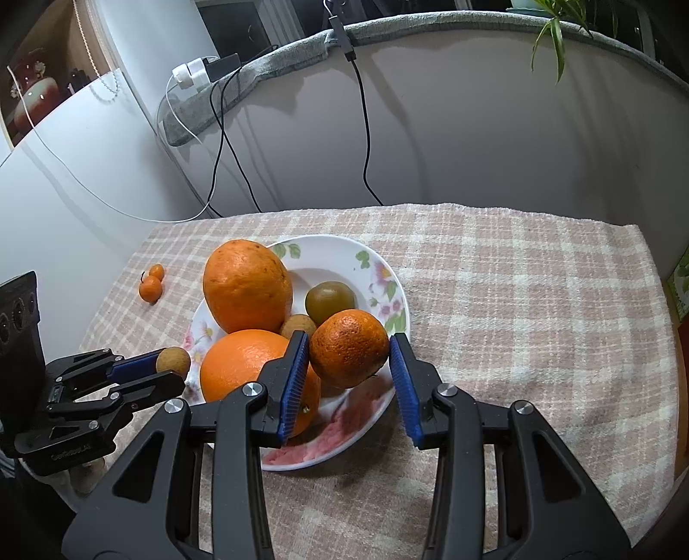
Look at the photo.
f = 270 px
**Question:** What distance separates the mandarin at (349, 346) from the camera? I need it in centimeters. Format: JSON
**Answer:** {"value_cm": 10.7}

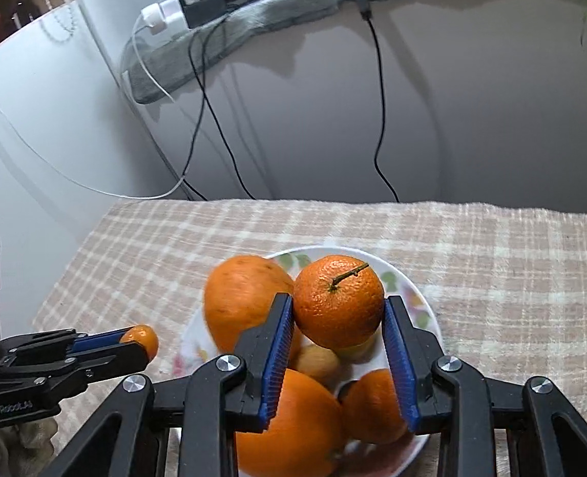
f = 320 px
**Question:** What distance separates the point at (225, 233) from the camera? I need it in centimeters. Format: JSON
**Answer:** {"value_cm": 33.6}

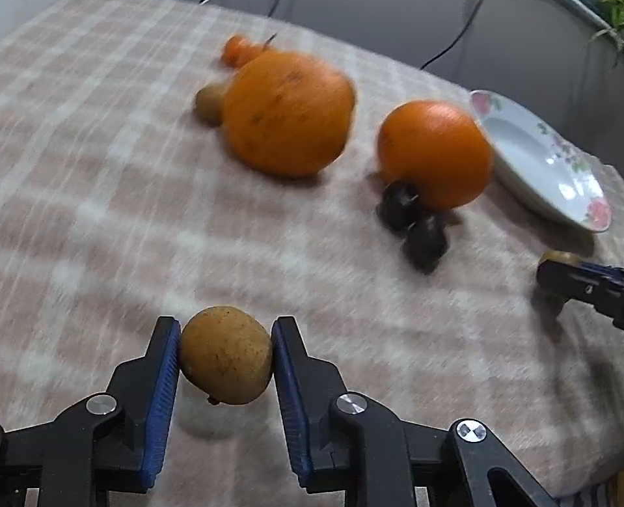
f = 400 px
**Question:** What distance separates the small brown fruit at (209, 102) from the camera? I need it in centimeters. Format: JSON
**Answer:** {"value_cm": 22.7}

